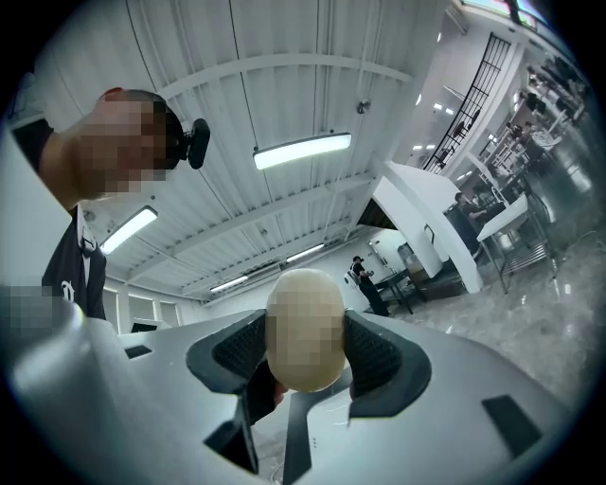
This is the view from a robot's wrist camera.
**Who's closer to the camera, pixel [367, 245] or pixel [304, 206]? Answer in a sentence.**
Of the two, pixel [367, 245] and pixel [304, 206], the one nearest the camera is pixel [304, 206].

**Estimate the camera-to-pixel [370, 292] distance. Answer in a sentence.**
In camera coordinates, pixel [370, 292] has a depth of 3.02 meters.

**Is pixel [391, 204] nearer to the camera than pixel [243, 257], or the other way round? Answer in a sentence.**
Out of pixel [243, 257] and pixel [391, 204], closest to the camera is pixel [391, 204].

